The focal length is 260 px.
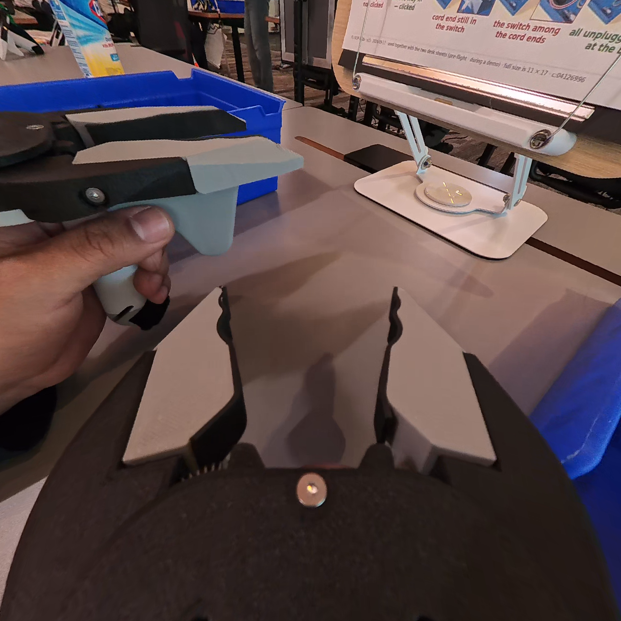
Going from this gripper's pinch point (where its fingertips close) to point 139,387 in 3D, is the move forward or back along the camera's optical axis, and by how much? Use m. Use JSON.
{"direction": "back", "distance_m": 0.078}

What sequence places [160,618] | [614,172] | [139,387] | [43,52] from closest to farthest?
[160,618] → [139,387] → [614,172] → [43,52]

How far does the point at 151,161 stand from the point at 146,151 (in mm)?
12

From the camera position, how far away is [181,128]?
16.3 cm

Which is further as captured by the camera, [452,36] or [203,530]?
[452,36]

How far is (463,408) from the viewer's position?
7.0cm

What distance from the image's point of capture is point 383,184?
15.28 inches

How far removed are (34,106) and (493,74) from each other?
478mm

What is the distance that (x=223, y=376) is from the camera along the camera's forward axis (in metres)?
0.079

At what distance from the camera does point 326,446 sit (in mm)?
164

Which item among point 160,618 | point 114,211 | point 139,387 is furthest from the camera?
point 114,211

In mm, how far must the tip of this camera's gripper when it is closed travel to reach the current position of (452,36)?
249

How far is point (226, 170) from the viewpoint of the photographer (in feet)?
0.400

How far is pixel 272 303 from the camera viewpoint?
0.237m

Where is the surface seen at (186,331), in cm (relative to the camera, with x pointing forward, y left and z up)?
(9.7, 4.6, -0.8)

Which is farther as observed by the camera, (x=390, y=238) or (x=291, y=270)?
(x=390, y=238)

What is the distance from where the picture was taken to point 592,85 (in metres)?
0.168

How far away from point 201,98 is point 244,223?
24.5 cm

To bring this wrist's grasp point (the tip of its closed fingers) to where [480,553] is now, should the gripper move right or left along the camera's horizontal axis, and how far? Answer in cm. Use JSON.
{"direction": "right", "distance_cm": 2.8}

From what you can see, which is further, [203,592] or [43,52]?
[43,52]

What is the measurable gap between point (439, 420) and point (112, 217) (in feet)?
0.489

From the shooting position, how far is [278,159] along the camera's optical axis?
0.137 metres

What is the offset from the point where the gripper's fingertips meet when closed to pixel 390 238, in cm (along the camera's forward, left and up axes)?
(15.5, -9.5, 7.1)

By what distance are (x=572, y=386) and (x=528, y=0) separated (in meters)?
0.256

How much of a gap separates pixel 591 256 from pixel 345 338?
0.317m

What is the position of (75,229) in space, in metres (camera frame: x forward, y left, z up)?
(0.112, 0.101, 0.035)

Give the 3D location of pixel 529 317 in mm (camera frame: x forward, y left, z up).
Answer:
(238, -200, -6)
